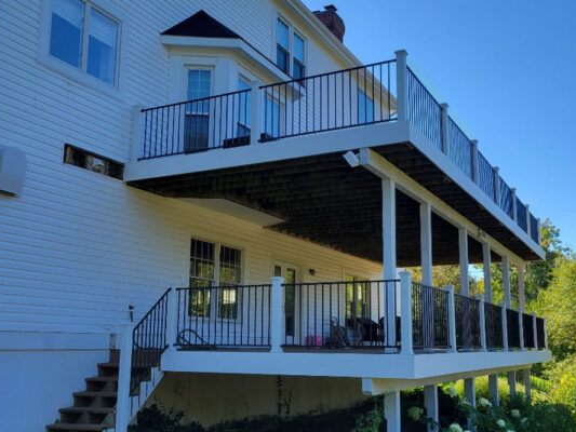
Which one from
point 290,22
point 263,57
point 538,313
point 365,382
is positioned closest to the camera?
point 365,382

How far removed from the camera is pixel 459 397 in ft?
37.5

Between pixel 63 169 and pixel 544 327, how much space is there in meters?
15.7

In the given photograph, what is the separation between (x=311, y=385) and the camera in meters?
15.7

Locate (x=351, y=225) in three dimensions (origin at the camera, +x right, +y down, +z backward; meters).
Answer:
(1.47, 0.21, -14.24)

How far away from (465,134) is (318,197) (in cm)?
338

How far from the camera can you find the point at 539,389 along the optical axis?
25563 mm

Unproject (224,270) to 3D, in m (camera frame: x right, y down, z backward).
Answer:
(-1.34, 1.15, -13.00)

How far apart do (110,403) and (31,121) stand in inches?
169

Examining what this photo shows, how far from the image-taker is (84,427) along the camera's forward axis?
8.56m

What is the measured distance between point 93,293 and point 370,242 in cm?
875

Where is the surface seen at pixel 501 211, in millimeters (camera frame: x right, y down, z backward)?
(4979, -113, -14294)

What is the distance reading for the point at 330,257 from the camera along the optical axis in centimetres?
1794

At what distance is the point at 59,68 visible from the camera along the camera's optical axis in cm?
963

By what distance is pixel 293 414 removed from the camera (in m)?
14.7

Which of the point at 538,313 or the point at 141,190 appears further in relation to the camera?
the point at 538,313

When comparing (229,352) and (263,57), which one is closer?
(229,352)

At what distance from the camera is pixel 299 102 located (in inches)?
602

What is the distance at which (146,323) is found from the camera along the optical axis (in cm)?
997

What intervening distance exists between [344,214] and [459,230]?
2602 mm

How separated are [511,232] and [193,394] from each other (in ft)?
29.1

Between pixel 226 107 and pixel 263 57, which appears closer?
pixel 226 107

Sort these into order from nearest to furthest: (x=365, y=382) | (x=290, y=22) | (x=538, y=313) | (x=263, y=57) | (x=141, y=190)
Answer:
(x=365, y=382) → (x=141, y=190) → (x=263, y=57) → (x=290, y=22) → (x=538, y=313)
